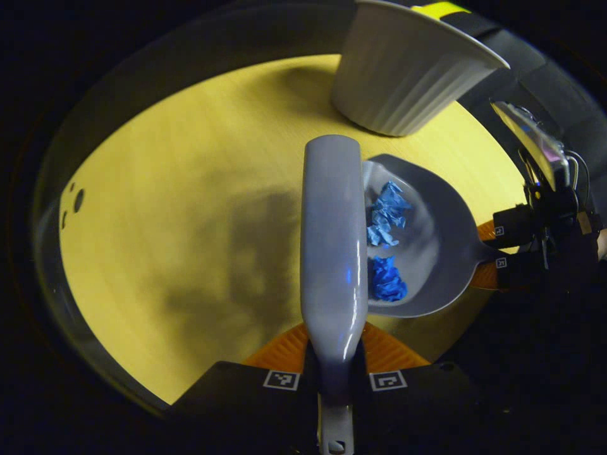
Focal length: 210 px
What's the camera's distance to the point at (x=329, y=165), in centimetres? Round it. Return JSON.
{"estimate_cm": 12}
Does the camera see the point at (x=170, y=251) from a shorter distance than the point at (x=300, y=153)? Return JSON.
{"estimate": true}
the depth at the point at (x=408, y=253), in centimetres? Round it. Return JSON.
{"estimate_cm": 22}
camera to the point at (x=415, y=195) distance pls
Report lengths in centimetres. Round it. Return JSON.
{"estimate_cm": 23}
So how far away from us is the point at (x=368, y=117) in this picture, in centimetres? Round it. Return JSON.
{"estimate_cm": 24}
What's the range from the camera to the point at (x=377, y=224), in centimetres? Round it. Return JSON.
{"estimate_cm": 22}
